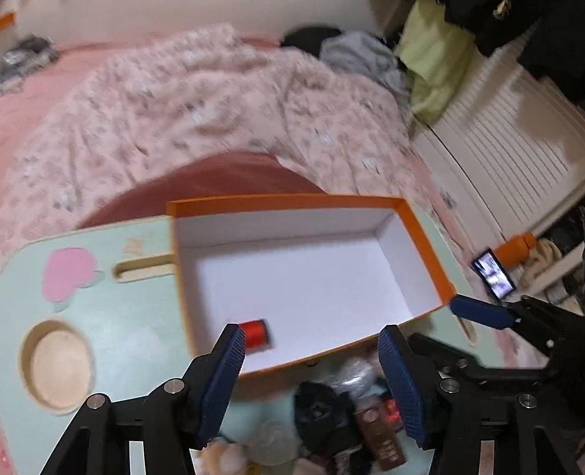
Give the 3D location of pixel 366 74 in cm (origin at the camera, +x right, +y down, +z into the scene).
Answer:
(27.3, -63.7, 93.6)

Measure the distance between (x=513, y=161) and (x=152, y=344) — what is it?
97.3 centimetres

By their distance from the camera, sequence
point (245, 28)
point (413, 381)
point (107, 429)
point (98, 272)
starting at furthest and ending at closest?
1. point (245, 28)
2. point (98, 272)
3. point (413, 381)
4. point (107, 429)

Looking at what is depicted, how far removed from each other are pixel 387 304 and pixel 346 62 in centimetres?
109.6

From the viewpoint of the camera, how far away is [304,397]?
18.5 cm

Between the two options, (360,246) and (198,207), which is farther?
(360,246)

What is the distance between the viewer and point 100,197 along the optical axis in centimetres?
44.8

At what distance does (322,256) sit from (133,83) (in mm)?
765

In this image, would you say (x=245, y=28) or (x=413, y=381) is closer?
(x=413, y=381)

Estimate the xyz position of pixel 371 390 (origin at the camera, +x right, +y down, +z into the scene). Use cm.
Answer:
(6.7, 13.1, 21.0)

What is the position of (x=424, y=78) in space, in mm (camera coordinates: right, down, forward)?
(486, -618, 864)

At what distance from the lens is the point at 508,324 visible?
16.3 centimetres

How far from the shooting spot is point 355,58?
0.974 meters

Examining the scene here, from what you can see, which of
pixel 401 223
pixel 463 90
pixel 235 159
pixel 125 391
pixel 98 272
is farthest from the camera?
pixel 463 90

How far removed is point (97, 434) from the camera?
0.045 metres

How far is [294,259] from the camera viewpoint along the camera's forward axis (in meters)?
0.270

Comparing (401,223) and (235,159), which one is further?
(235,159)

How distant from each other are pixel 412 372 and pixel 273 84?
0.587 metres

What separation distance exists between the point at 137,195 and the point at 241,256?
0.609 ft

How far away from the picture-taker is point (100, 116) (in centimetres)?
57.6

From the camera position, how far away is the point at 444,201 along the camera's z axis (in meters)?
0.860

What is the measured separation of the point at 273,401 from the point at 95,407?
0.168 m

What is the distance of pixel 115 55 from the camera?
2.665 ft
